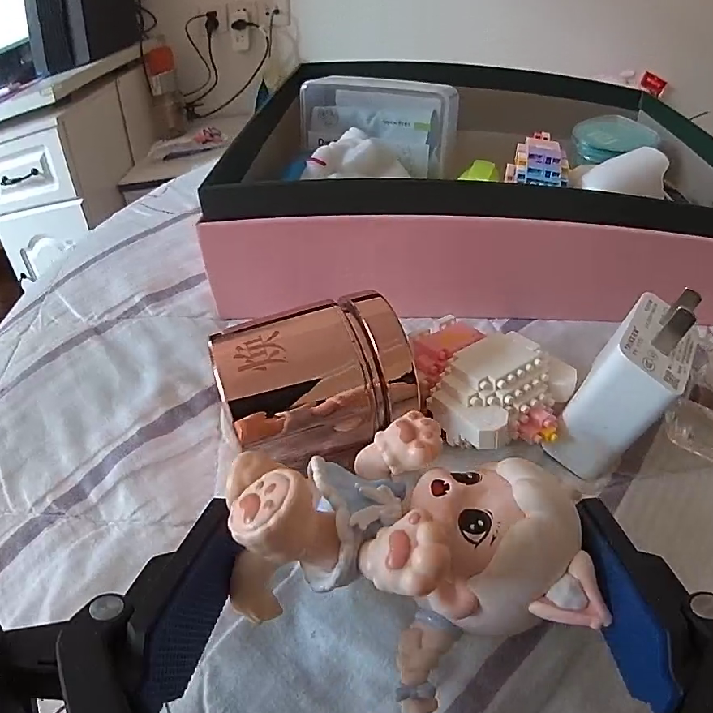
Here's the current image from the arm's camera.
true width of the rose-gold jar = 5.0 centimetres
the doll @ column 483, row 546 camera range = 8.6 centimetres
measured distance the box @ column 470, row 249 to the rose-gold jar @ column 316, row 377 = 8.5 centimetres
